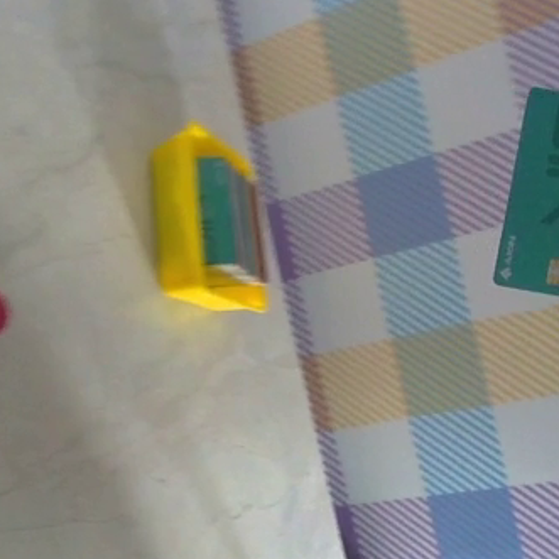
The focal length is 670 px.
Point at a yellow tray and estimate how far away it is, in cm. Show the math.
Position in the image: (178, 218)
Edge pixels: (199, 123), (214, 310)
Apparent size = sqrt((214 - 199)^2 + (310 - 123)^2) = 188 px
Actual size: about 13.9 cm
Depth = focal length * actual size / apparent size = 670 * 13.9 / 188 = 49.5 cm
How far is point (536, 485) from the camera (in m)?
0.675
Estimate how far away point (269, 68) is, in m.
0.736
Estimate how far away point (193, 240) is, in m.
0.457
